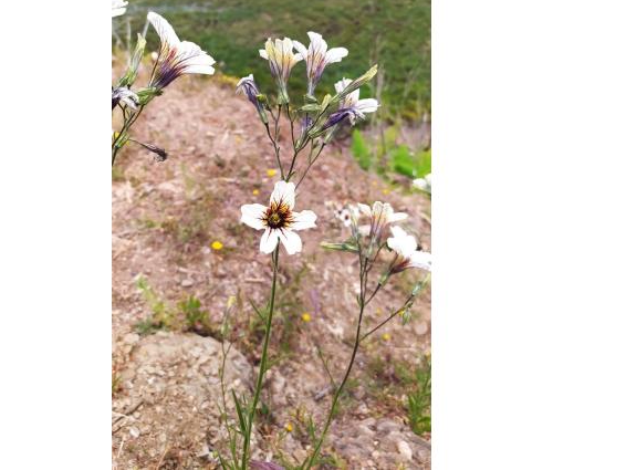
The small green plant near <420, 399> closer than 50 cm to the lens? No.
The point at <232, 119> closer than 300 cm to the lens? Yes.
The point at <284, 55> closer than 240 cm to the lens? Yes.
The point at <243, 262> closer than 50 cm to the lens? No.
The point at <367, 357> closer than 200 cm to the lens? Yes.
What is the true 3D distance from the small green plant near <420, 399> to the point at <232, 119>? About 484 mm.
